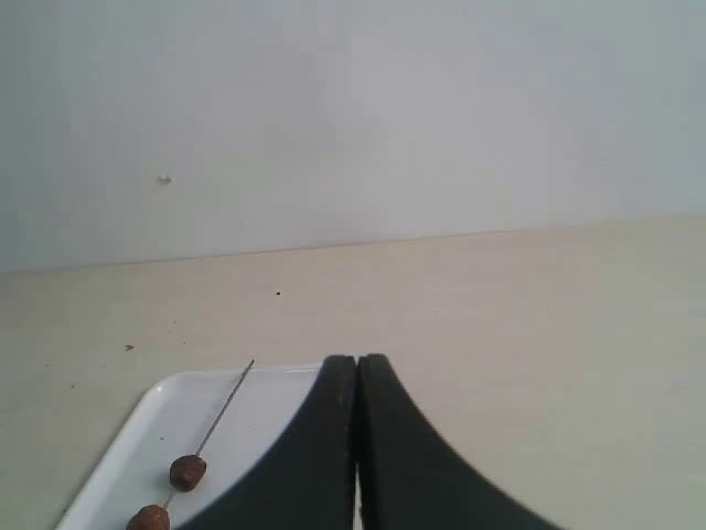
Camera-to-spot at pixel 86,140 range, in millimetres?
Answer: From the viewpoint of this photo, the spot at pixel 86,140 is 731 mm away.
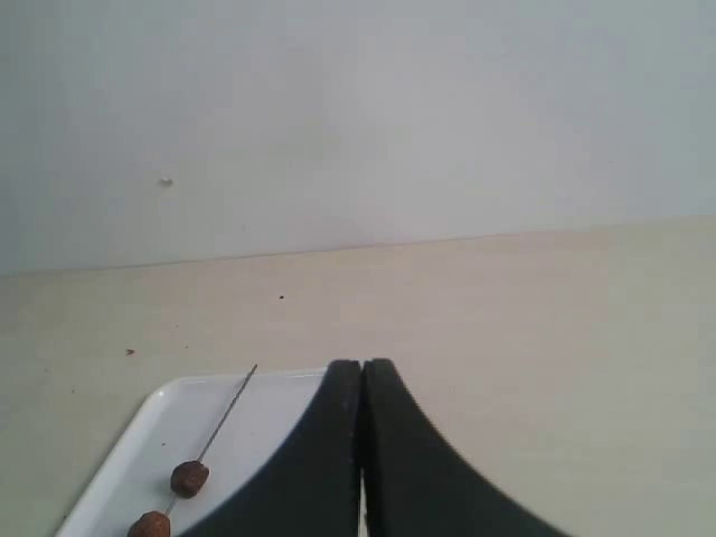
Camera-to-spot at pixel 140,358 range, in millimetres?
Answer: From the viewpoint of this photo, the spot at pixel 140,358 is 592 mm away.
